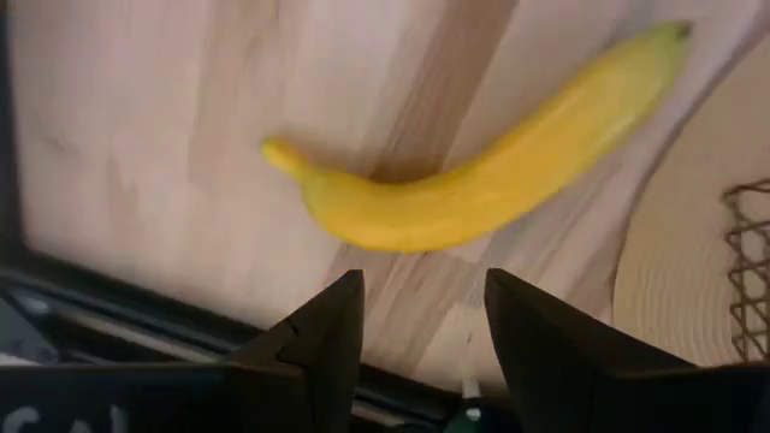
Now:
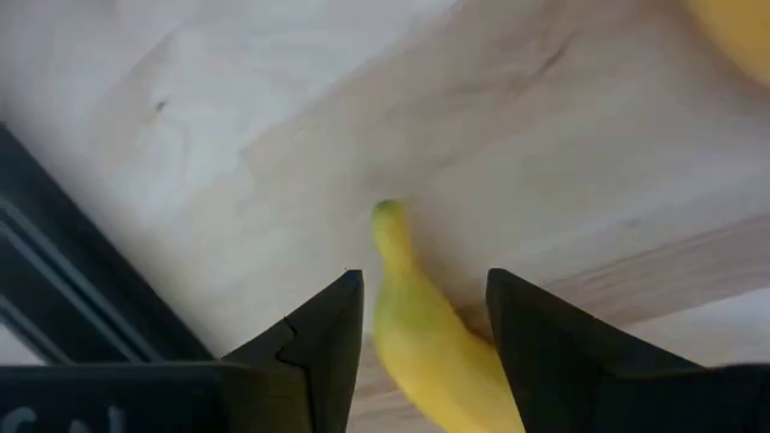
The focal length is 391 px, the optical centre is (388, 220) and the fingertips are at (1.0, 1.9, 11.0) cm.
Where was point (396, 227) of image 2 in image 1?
[279, 150]
